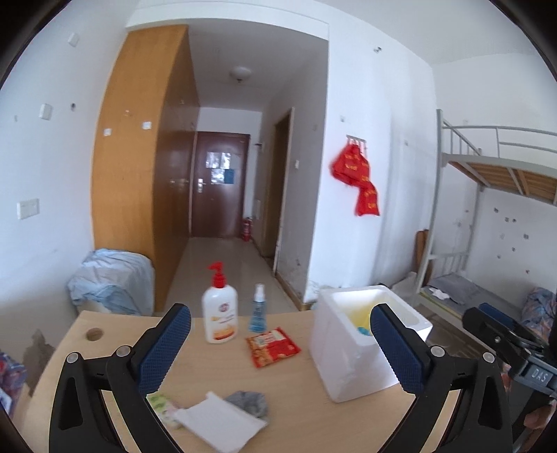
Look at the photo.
What's the as-the-crow-flies distance from the green-patterned soft packet at column 161, row 406 to the light wooden tabletop at column 115, row 330?
[A] 1.17 metres
[B] 0.58 metres
[C] 2.36 metres
[D] 0.29 metres
[D]
What is the distance between the camera and the light wooden tabletop at column 115, row 330?
[A] 0.40 metres
[B] 0.23 metres
[C] 0.67 metres
[A]
Camera distance of point column 326, row 125?
[A] 0.58 metres
[B] 0.93 metres
[C] 0.36 metres
[D] 1.48 metres
[D]
Range to point column 360, row 356?
[A] 0.13 metres
[B] 0.27 metres
[B]
Which would the camera see as farther away: the green-patterned soft packet at column 161, row 406 or point column 364, row 409?
[A] point column 364, row 409
[B] the green-patterned soft packet at column 161, row 406
[A]
